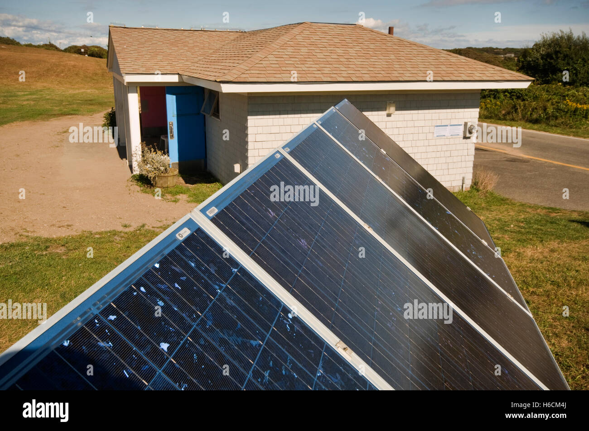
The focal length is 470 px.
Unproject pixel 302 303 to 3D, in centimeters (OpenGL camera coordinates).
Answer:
(4, -43, -230)

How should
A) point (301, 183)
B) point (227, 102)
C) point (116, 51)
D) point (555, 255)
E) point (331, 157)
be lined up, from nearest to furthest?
1. point (301, 183)
2. point (331, 157)
3. point (555, 255)
4. point (227, 102)
5. point (116, 51)

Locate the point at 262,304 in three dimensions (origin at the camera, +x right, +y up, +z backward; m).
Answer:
(-0.15, -0.41, -2.17)

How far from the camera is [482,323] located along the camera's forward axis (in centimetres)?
326

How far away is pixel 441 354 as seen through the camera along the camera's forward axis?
2586 mm

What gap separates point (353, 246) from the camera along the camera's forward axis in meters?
3.06

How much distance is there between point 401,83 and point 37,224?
9638 millimetres

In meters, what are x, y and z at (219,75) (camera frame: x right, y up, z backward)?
(-1.88, 3.48, -11.59)

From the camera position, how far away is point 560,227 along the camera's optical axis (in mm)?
11102

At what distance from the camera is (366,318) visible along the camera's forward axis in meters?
2.50

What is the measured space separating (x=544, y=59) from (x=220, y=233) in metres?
47.6

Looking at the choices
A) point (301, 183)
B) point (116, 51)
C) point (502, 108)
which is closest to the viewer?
point (301, 183)

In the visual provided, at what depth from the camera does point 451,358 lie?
2.61 metres

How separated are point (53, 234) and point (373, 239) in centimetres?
873

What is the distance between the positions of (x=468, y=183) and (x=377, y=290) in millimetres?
12913

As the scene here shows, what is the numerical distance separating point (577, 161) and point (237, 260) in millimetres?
20903

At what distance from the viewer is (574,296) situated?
7.61 meters

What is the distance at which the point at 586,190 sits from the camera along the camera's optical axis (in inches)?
589

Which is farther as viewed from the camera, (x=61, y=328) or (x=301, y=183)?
(x=301, y=183)

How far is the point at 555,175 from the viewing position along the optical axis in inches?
664

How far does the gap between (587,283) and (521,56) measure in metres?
46.6

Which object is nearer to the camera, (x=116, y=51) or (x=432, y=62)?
(x=432, y=62)
